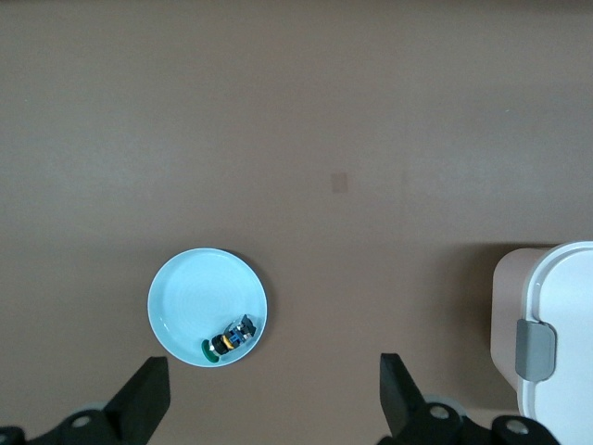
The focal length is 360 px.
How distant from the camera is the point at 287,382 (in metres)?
0.565

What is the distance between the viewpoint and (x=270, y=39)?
0.531 metres

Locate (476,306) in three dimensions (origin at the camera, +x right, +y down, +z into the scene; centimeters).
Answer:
(26.8, 12.1, 54.0)

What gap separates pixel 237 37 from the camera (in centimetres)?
53.3

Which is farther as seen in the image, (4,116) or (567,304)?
(4,116)

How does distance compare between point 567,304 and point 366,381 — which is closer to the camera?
point 567,304

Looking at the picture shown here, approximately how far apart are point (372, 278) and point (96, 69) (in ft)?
1.739

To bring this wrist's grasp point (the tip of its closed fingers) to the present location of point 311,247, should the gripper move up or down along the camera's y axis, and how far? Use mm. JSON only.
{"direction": "up", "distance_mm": 30}

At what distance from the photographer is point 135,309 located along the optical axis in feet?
1.872

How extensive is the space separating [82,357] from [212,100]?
0.463m

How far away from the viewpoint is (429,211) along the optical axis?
1.756ft

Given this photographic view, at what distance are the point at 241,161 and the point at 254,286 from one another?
19.2cm

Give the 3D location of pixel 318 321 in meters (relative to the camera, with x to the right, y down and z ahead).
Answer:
(0.029, 0.146, 0.556)

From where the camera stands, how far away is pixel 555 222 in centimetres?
52.5

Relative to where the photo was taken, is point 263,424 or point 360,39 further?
point 263,424

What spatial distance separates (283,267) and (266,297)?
54 mm

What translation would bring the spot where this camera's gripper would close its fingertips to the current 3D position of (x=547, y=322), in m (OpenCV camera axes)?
(0.278, 0.041, 0.220)

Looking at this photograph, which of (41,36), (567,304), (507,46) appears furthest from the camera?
(41,36)

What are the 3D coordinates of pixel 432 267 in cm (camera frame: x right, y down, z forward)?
(20.0, 6.2, 54.0)

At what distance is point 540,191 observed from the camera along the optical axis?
0.524 meters

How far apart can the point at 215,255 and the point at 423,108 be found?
382mm

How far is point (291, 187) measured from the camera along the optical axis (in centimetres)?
54.4

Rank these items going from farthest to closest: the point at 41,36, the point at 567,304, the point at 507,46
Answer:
the point at 41,36 → the point at 507,46 → the point at 567,304

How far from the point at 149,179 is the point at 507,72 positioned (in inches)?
21.88

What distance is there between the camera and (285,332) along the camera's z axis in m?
0.560

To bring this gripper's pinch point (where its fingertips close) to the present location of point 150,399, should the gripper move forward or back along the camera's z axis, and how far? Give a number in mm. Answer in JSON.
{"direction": "back", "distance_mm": 33}

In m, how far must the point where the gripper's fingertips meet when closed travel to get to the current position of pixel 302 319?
0.401
